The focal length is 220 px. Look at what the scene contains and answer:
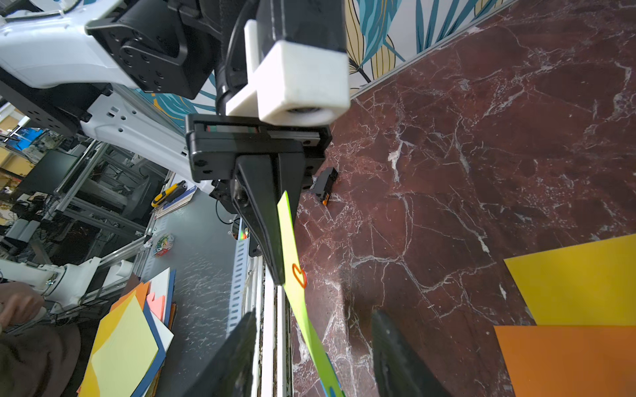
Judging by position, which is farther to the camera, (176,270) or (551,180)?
(176,270)

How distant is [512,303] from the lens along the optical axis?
251 millimetres

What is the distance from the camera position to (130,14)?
0.600ft

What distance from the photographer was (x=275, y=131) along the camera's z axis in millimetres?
154

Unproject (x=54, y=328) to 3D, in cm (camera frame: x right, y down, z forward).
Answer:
(-82.7, 39.8, 71.5)

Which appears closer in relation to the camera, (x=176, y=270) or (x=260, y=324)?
(x=260, y=324)

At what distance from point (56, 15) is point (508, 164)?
0.559 m

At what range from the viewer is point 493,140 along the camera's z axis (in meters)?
0.346

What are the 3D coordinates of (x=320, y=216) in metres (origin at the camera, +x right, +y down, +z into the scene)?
(0.017, 0.039, 0.448)

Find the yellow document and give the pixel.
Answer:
(578,278)

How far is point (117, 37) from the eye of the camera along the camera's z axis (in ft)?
0.590

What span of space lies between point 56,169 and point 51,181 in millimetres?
119

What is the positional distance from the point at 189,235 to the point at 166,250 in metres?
0.091

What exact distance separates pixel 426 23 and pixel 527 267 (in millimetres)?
551

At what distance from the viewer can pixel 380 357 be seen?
0.084 metres

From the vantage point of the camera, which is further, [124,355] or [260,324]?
[124,355]

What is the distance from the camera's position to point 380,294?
324mm

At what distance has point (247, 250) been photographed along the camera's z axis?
1.639ft
